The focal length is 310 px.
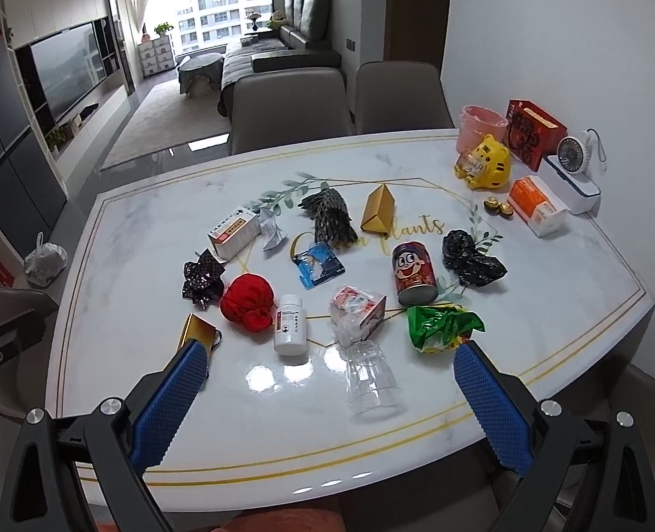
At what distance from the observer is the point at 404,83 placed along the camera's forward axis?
39.60 inches

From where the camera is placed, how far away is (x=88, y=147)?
8.131ft

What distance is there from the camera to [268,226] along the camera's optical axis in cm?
54.5

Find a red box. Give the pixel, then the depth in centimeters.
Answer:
[534,134], 66.2 centimeters

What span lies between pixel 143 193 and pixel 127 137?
8.813ft

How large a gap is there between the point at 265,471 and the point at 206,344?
7.76 inches

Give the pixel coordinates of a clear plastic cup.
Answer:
(374, 379)

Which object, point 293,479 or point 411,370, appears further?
point 411,370

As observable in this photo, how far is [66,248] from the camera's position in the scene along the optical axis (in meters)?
1.569

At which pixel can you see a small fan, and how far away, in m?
(572,168), 0.589 m

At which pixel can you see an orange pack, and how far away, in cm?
[536, 204], 53.6 cm

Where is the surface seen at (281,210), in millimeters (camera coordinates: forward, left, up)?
(608, 93, 111)

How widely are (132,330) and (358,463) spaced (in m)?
0.408

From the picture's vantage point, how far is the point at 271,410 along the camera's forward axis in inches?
14.61

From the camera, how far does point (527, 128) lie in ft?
2.225

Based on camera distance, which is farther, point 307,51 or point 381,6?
point 307,51

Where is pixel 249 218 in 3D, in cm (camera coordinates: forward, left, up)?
(52.7, 13.8, 8.3)

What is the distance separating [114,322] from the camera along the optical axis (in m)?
0.446

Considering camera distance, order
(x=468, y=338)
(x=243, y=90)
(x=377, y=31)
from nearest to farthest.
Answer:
(x=468, y=338) → (x=243, y=90) → (x=377, y=31)

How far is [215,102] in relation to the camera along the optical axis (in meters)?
2.806

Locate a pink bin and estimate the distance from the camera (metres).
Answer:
[480, 127], 0.643 metres

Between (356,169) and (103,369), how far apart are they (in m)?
0.668
